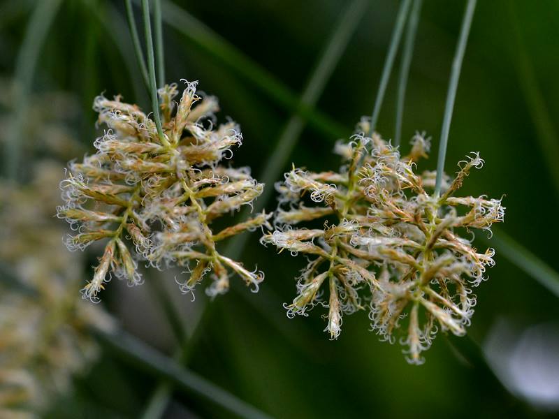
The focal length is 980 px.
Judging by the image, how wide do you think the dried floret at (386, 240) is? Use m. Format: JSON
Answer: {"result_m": 0.027}
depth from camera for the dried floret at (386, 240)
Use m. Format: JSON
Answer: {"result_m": 0.112}
